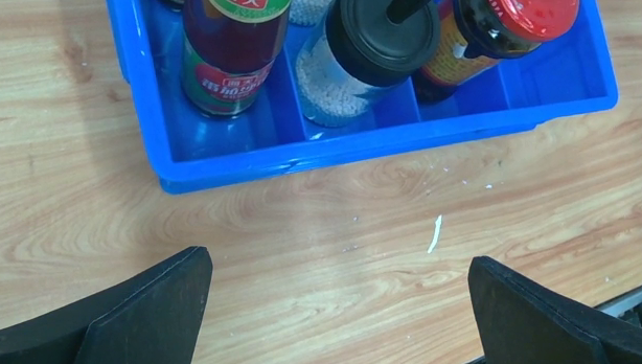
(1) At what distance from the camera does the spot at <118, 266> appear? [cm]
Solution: Along the camera's viewing axis, the spot at <118, 266> is 29.0 cm out.
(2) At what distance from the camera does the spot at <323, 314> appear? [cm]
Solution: Along the camera's viewing axis, the spot at <323, 314> is 32.8 cm out.
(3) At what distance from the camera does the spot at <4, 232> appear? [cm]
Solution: Along the camera's viewing axis, the spot at <4, 232> is 27.3 cm out.
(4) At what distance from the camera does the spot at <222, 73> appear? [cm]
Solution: Along the camera's viewing axis, the spot at <222, 73> is 24.3 cm out.
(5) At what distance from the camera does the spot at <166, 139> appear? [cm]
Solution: Along the camera's viewing axis, the spot at <166, 139> is 22.9 cm out.
